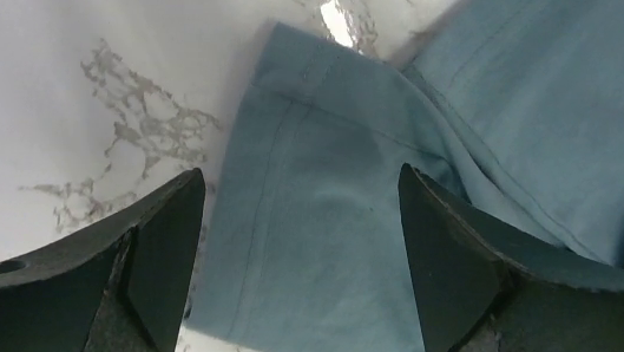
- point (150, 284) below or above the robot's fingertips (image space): Below
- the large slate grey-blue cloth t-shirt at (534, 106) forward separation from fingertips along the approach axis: 1.8 in
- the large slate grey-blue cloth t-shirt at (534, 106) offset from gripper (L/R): Right 3.8 in
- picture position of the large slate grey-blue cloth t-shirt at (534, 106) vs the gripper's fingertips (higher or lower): Higher
